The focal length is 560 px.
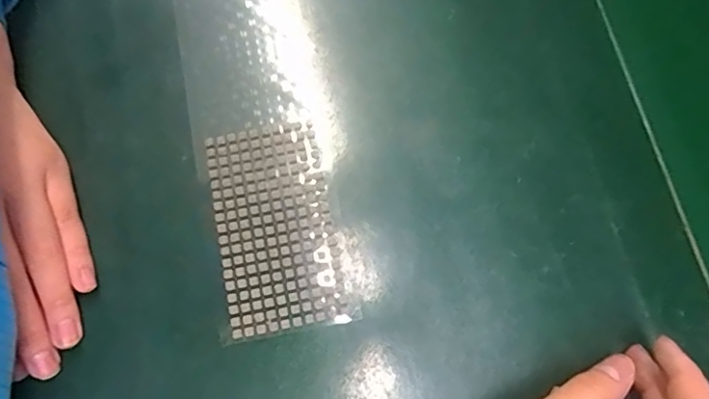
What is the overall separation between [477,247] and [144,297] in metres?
0.168

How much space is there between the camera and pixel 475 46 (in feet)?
1.017

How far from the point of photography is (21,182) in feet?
0.866

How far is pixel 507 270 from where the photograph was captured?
0.284m

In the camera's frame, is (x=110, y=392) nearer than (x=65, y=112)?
Yes

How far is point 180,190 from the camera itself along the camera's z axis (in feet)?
0.961

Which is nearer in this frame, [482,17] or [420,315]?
[420,315]

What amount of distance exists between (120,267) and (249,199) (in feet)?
0.235

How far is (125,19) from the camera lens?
0.319 m

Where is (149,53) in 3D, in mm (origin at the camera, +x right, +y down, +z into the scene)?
(-114, -81, 313)

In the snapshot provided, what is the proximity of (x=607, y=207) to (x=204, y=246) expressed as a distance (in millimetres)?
207

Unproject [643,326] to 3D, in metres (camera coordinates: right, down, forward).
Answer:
(0.142, 0.062, 0.276)

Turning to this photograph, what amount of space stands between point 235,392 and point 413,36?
0.688 ft

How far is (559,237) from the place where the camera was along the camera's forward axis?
288 mm

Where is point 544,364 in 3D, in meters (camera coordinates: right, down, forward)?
(0.092, 0.080, 0.273)

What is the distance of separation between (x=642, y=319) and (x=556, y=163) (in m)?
0.088

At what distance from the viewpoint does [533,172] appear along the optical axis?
29.4 centimetres

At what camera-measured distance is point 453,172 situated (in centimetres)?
29.4

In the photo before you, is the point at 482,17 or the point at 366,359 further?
the point at 482,17

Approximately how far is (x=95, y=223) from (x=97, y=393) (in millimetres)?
83

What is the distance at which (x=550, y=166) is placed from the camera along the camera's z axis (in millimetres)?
294
